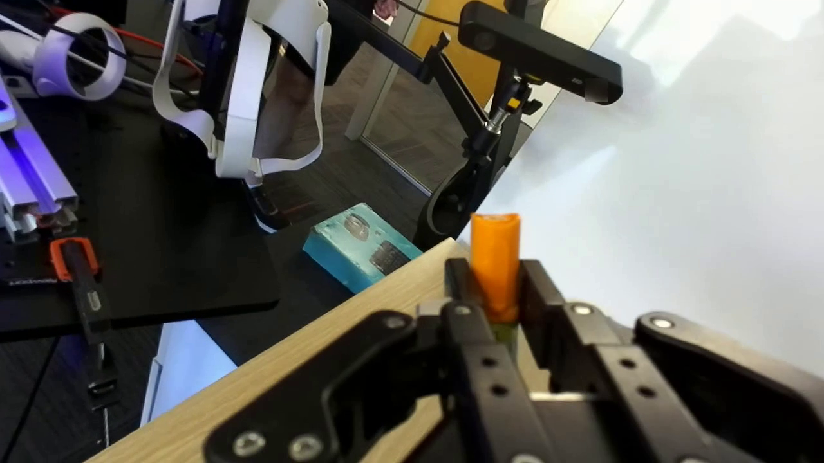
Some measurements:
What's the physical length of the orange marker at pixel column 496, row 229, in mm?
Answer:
about 37 millimetres
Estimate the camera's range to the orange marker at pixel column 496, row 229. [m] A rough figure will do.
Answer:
about 0.16 metres
